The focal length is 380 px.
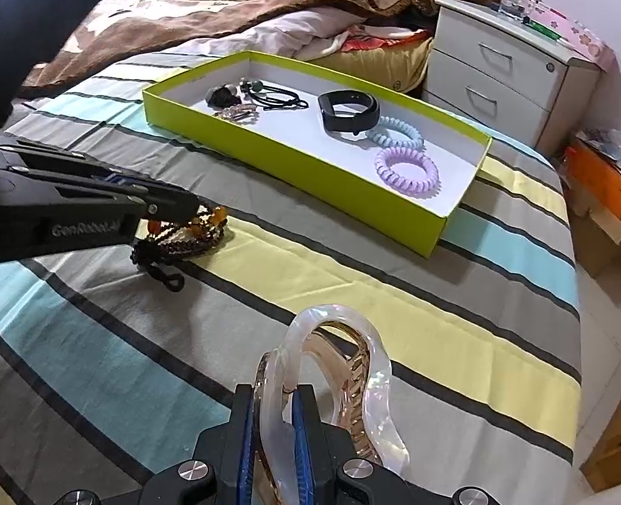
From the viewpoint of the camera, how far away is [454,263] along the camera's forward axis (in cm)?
22.9

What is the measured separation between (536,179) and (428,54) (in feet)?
2.71

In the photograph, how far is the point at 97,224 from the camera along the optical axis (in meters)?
0.11

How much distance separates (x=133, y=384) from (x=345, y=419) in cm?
10.3

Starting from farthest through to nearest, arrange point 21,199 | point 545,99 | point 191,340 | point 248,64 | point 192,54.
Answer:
point 545,99, point 192,54, point 248,64, point 191,340, point 21,199

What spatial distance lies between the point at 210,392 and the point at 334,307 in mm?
72

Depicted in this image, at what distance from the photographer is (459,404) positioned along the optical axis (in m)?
0.17

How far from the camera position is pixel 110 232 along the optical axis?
114mm

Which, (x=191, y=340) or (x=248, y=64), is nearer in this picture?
(x=191, y=340)

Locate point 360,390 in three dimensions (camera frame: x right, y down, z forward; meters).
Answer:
(0.018, 0.046, 0.121)

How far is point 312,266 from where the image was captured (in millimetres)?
215

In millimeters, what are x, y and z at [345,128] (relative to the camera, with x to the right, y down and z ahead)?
(31, -105, 306)

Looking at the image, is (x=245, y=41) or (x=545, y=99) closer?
(x=245, y=41)

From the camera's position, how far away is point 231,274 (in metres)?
0.20

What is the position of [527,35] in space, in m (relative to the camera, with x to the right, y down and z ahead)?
(0.552, -0.560, 0.709)

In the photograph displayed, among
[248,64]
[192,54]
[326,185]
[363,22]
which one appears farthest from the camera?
[363,22]

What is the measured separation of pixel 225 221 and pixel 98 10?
4.241 feet

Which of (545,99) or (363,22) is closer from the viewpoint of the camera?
(545,99)

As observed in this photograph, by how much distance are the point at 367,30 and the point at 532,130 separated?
20.42 inches

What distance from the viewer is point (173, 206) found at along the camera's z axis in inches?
7.13

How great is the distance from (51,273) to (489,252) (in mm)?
289

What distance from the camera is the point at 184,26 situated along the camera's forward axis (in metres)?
0.76

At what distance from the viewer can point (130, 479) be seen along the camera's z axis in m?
0.12
